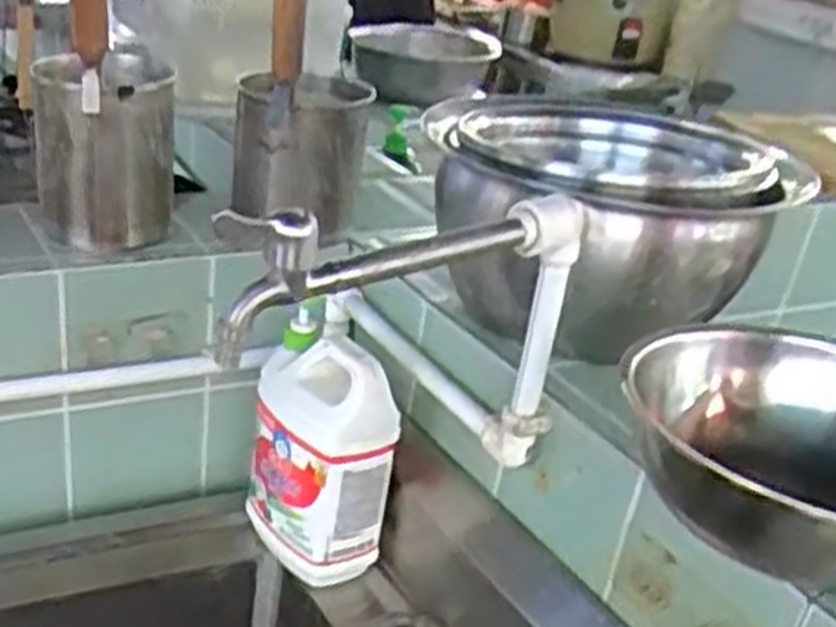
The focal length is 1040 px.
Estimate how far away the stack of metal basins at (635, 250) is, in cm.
84.1
